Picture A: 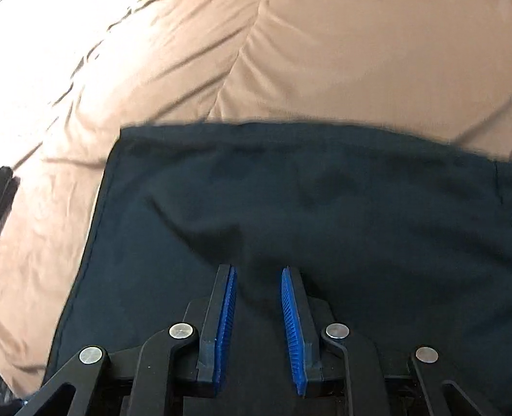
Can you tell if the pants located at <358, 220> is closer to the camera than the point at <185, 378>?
No.
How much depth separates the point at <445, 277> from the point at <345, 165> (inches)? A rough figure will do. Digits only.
2
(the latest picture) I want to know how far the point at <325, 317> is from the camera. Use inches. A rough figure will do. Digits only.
4
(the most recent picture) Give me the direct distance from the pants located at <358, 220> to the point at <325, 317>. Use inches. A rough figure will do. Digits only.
4
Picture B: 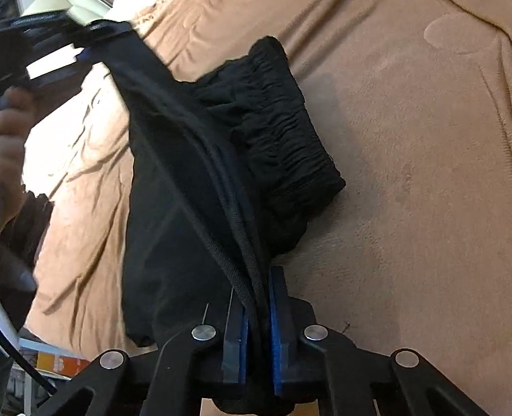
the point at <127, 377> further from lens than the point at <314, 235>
No.
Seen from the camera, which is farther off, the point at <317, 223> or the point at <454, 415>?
point at <317, 223>
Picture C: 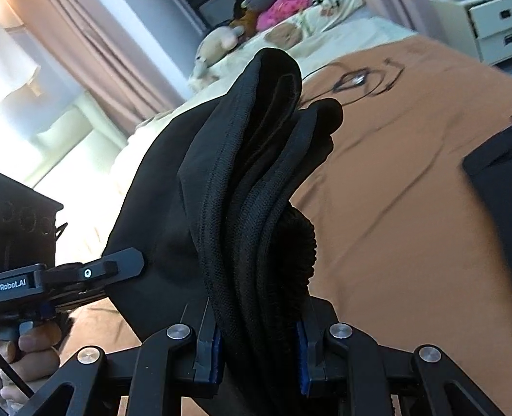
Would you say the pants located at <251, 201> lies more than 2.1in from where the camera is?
Yes.
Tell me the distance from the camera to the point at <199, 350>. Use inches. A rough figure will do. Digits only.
3
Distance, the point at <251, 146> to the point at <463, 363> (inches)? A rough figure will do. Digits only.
11
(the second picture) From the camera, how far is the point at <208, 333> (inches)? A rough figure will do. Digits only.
3
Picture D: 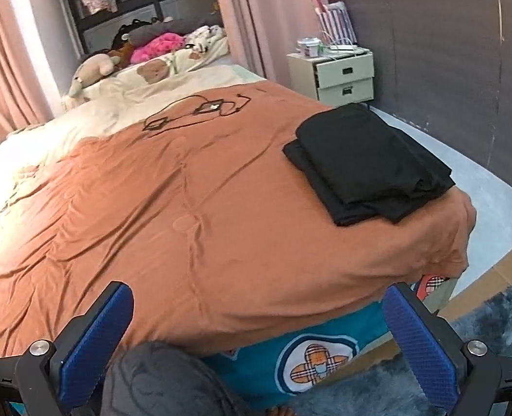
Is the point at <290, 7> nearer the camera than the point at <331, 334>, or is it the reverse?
point at <331, 334>
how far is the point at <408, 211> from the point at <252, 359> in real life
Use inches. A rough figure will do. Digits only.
13
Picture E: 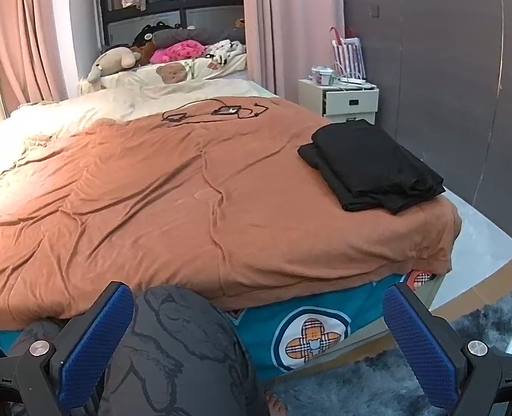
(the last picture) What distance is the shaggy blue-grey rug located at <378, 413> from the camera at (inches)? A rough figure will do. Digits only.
20
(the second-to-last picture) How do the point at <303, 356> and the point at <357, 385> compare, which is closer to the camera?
point at <303, 356>
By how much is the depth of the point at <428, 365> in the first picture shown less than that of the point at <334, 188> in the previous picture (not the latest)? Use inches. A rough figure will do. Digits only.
16
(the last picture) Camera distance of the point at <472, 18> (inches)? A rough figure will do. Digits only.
40
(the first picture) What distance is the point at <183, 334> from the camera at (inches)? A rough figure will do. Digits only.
3
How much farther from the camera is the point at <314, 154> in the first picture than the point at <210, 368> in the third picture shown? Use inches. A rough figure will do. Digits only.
6
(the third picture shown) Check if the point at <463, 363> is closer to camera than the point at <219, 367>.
No.
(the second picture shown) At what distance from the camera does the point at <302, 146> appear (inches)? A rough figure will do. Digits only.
7
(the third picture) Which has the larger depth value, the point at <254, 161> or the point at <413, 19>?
point at <413, 19>
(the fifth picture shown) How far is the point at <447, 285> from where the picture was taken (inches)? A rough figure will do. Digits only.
33
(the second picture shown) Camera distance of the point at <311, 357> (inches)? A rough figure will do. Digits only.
3
